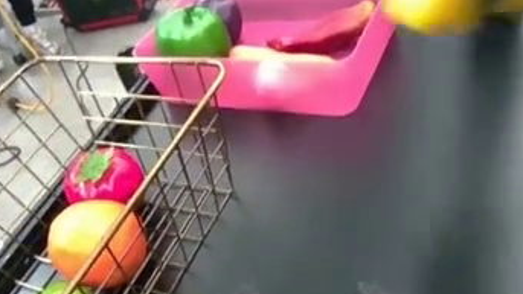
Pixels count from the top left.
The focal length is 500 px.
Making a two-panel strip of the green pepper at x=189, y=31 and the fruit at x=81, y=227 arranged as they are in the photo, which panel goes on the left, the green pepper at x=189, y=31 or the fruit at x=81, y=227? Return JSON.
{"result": "the fruit"}
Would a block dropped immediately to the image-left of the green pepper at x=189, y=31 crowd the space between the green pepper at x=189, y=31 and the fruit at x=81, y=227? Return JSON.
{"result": "yes"}
